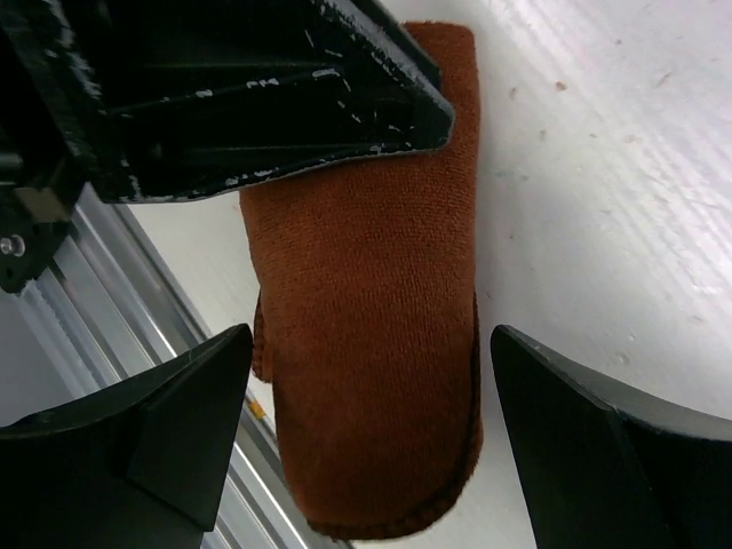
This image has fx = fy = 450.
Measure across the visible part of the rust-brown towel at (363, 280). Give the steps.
Physical size ≈ 6.7 cm
Endpoints: (260, 281), (474, 280)
Apparent size = √((474 - 260)² + (281 - 280)²) = 214 px
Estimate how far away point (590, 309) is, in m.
0.156
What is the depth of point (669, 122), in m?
0.139
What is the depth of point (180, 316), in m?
0.234
